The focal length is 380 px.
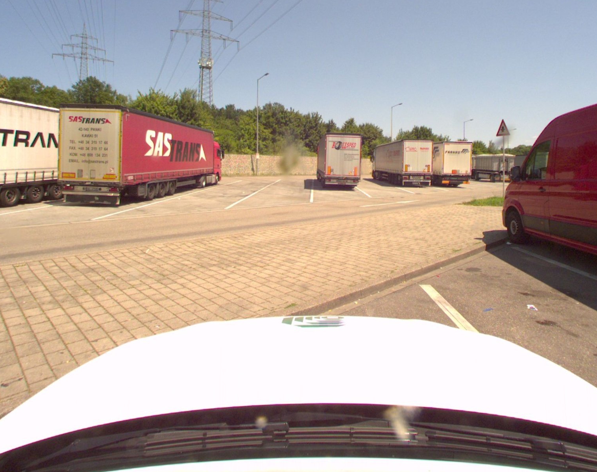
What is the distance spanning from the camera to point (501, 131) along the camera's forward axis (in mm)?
18177

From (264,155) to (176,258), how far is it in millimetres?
45981

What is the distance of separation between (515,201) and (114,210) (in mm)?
13468

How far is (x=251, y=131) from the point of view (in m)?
50.0

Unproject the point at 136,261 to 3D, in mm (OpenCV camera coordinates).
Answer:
(-2482, 366, 6051)

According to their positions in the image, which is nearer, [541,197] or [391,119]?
[541,197]

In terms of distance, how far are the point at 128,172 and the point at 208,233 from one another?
8.41 metres

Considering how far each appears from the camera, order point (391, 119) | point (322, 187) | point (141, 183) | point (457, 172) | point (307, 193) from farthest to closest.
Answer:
1. point (391, 119)
2. point (457, 172)
3. point (322, 187)
4. point (307, 193)
5. point (141, 183)

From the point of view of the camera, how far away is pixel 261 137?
51.9 meters

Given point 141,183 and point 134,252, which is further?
point 141,183

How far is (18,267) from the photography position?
5.65 metres

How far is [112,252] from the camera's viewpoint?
6.61 m

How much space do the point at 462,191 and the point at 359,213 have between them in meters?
17.8

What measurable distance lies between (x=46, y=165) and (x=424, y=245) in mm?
16413

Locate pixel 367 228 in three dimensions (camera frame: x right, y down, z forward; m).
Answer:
(1.67, -0.21, 9.27)

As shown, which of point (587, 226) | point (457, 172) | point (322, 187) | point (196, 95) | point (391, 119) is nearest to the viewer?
point (587, 226)

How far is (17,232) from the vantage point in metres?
10.1

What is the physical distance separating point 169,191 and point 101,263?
15.2m

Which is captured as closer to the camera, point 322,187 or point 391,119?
point 322,187

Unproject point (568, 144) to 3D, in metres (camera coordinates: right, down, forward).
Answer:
(4.44, -1.47, 6.01)

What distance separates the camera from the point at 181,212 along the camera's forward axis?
14.6 metres

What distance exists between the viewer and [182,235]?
9143mm

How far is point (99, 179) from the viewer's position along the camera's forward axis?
15122 millimetres
